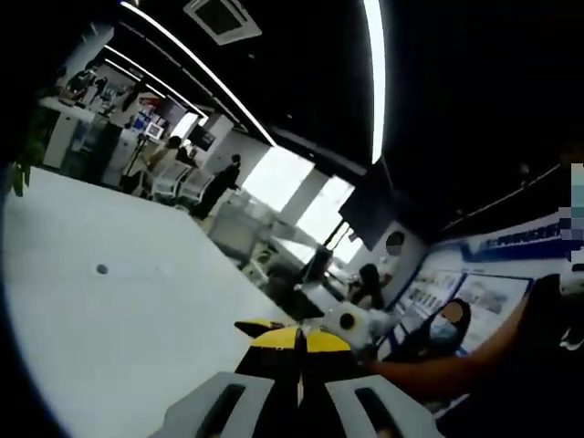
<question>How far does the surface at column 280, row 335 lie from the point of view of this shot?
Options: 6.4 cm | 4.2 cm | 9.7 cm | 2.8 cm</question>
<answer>9.7 cm</answer>
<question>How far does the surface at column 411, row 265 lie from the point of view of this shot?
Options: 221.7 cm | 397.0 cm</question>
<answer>397.0 cm</answer>
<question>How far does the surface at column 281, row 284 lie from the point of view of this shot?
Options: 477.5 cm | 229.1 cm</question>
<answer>229.1 cm</answer>
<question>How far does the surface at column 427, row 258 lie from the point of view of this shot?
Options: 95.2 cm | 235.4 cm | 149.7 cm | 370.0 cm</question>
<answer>370.0 cm</answer>
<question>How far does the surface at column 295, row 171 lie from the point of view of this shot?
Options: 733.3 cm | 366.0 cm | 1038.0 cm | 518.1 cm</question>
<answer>518.1 cm</answer>
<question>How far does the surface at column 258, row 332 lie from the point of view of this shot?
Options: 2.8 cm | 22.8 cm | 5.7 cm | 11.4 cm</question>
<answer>22.8 cm</answer>
